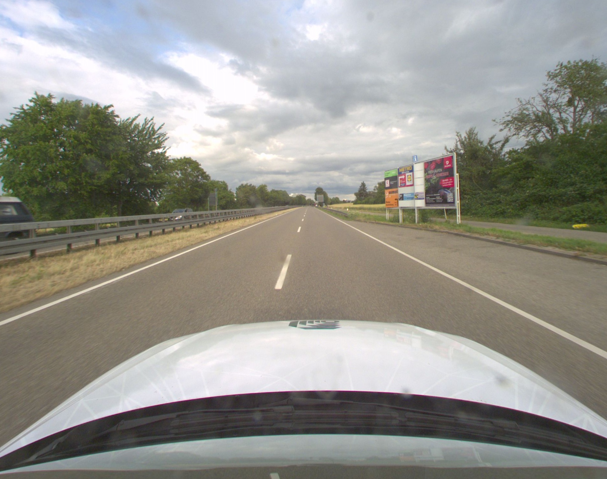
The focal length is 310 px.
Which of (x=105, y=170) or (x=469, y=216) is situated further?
(x=105, y=170)

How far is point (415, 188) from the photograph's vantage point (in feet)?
63.8

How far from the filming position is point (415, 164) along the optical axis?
62.7 feet

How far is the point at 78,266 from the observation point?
316 inches

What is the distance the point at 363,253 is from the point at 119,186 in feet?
94.6

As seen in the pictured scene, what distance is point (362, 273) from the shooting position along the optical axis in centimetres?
691

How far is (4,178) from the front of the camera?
23046mm

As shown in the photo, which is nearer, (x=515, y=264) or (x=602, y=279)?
(x=602, y=279)

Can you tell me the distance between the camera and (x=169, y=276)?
7.03m

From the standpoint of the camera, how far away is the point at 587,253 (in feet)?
24.8

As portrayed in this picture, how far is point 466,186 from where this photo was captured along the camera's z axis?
26.1 metres

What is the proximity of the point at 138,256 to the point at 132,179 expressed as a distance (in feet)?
102

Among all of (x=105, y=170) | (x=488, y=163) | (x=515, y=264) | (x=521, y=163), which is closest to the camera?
(x=515, y=264)

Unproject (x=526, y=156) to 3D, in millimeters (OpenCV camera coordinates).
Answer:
(16513, -6040, 21893)

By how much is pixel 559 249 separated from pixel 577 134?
45.1 ft

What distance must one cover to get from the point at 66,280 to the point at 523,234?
14.0 metres

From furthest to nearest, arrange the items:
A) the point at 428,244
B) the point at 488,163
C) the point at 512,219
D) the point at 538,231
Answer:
the point at 488,163 > the point at 512,219 > the point at 538,231 > the point at 428,244

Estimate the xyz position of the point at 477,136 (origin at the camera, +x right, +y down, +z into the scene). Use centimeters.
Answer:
(1557, -909, 2631)

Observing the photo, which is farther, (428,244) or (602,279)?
(428,244)

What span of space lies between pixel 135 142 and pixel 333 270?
3123 centimetres

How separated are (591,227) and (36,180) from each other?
34127mm

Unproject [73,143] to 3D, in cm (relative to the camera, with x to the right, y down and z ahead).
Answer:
(-1843, -764, 2449)

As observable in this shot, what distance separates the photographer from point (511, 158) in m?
23.5
